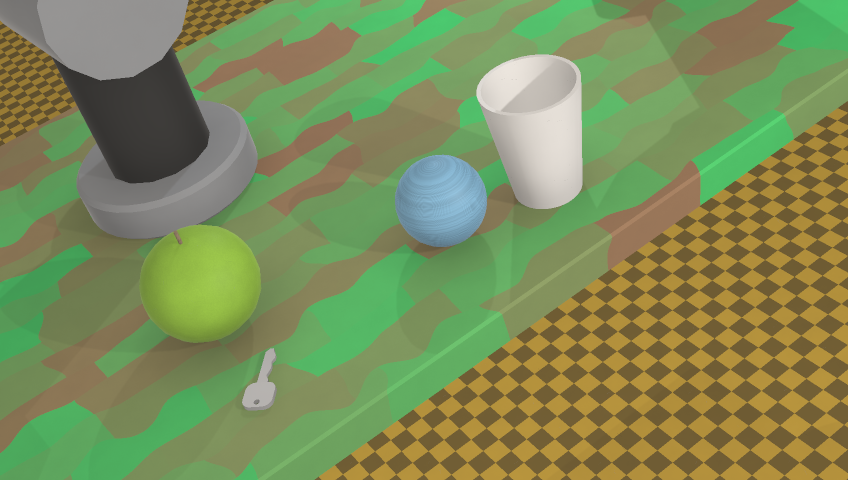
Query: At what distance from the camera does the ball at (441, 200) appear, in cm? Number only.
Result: 72.3
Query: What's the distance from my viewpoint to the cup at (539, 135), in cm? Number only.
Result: 72.1
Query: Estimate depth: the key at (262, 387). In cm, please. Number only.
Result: 70.0
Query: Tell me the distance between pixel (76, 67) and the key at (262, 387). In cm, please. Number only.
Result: 25.4
